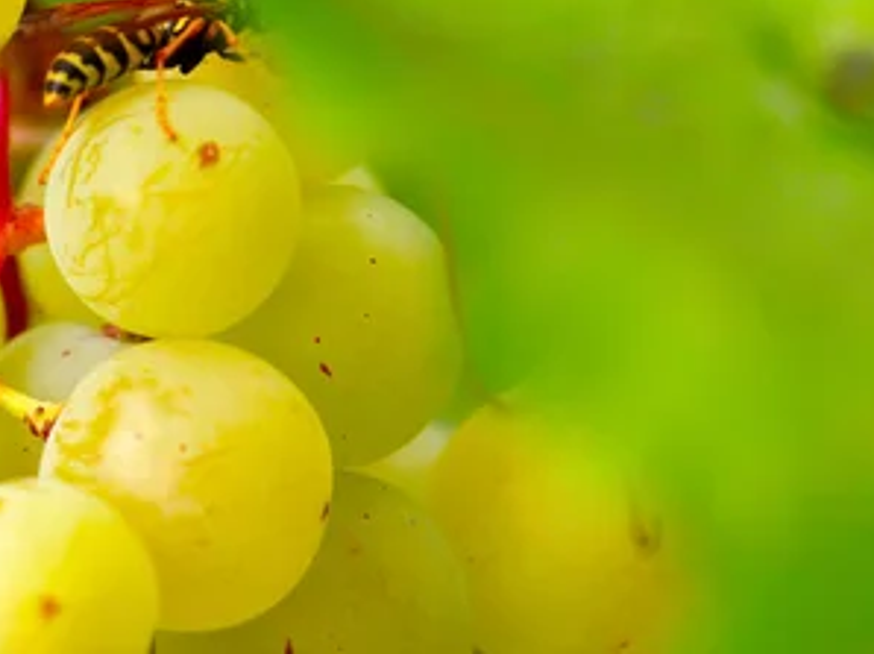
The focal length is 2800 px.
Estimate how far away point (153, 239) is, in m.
0.132
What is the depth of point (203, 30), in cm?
13.8
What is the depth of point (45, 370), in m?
0.142
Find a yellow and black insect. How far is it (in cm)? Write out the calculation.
Position in the image: (142, 45)
Endpoints: (45, 83), (247, 7)
Apparent span = √((247 − 45)² + (83 − 7)²) = 216 px
Physical span ≈ 1.1 cm
Depth = focal length × physical span ÷ apparent span = 2800 × 1.1 ÷ 216 = 14.3 cm
